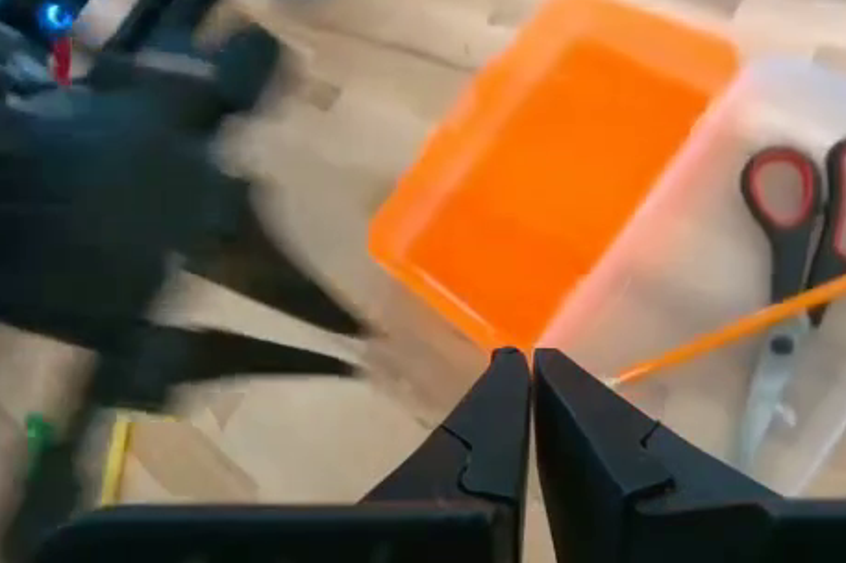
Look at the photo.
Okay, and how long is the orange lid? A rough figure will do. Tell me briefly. It measures roughly 225mm.
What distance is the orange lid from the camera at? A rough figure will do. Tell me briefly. Maybe 384mm.
